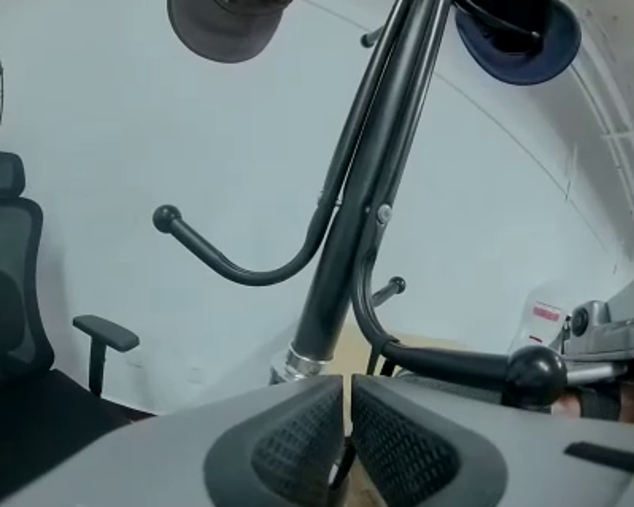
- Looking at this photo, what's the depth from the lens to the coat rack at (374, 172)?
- 152 mm.
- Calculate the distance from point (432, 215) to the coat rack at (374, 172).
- 1164 mm.
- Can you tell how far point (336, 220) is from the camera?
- 160 mm.
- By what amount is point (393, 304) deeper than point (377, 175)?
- 1015 mm.
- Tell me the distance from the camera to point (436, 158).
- 1127 mm.
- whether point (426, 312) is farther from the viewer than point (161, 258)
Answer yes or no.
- Yes.
